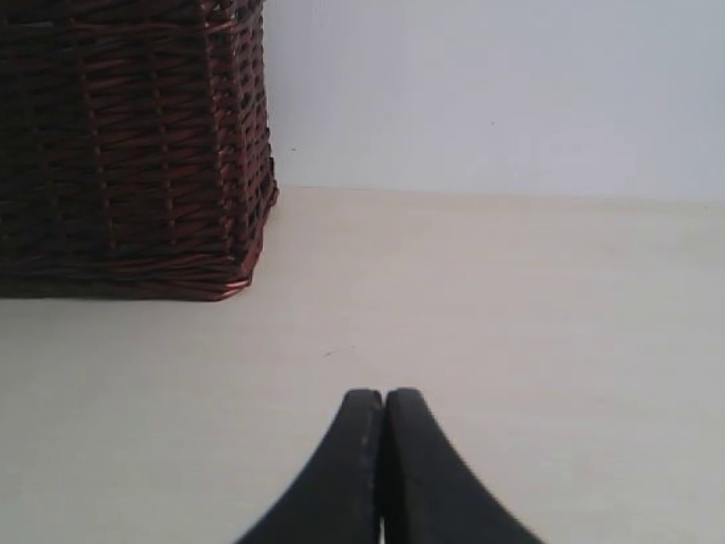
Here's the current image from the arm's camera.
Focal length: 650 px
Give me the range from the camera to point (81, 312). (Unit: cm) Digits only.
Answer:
49.4
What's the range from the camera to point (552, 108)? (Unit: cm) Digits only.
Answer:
65.4
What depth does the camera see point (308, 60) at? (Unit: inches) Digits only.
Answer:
25.5
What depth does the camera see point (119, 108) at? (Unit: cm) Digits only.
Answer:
42.8
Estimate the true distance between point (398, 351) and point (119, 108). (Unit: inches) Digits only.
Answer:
9.7
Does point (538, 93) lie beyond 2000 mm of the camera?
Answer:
No.
